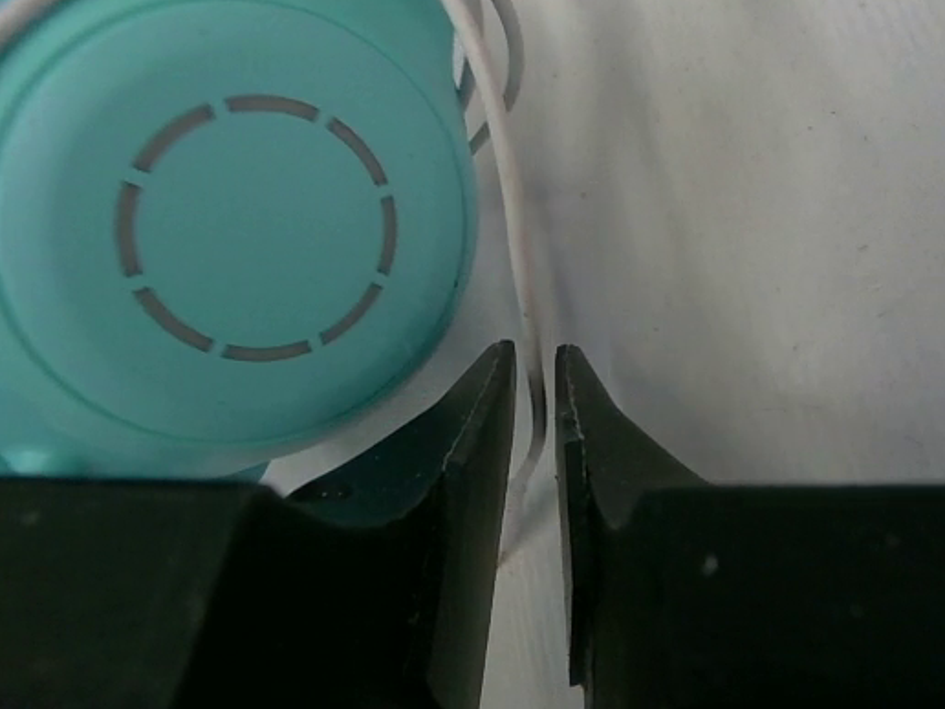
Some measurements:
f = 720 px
the round ear cup at (224, 184) left/right of gripper = Left.
range to the round ear cup at (224, 184) = 0.099 meters.
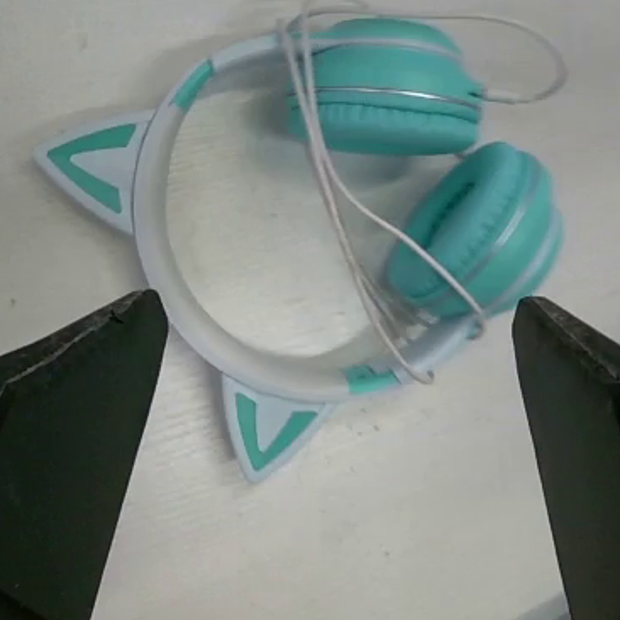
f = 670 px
the pale headband at (153, 221) left/right of gripper = Left.
range to the pale headband at (153, 221) = 0.293 meters.
